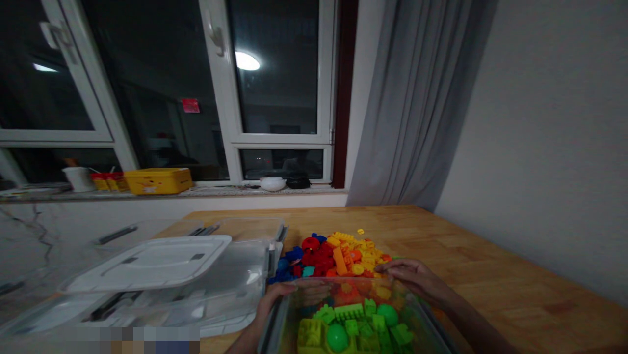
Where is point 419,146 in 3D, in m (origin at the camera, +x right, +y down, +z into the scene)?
(0.514, -0.216, 0.805)

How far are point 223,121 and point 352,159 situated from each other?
0.747 meters

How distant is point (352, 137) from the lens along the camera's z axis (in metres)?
0.829

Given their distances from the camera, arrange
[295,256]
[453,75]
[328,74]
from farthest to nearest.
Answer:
1. [328,74]
2. [453,75]
3. [295,256]

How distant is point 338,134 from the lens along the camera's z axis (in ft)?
2.732

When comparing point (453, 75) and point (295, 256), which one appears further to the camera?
point (453, 75)

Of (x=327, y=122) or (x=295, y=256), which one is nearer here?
(x=295, y=256)

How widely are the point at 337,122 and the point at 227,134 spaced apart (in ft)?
1.983

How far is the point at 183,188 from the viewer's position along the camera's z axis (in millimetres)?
830

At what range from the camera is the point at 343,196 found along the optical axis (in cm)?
93.7

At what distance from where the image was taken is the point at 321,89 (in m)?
0.852

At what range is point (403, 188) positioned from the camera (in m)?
0.910

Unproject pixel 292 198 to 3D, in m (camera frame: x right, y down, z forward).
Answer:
(-0.149, 0.156, 0.882)

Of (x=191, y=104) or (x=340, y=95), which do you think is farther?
(x=191, y=104)

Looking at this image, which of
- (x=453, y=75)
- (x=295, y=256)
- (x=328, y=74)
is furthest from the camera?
(x=328, y=74)

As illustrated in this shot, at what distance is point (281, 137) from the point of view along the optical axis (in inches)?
35.34

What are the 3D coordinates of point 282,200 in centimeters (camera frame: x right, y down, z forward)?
(-20.4, 16.6, 87.4)

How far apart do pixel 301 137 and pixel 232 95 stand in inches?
16.93

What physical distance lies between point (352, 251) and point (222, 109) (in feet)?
3.439

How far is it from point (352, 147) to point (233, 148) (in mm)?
664

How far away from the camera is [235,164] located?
91.7 centimetres

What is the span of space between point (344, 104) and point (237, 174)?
0.774 m

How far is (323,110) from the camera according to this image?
34.61 inches
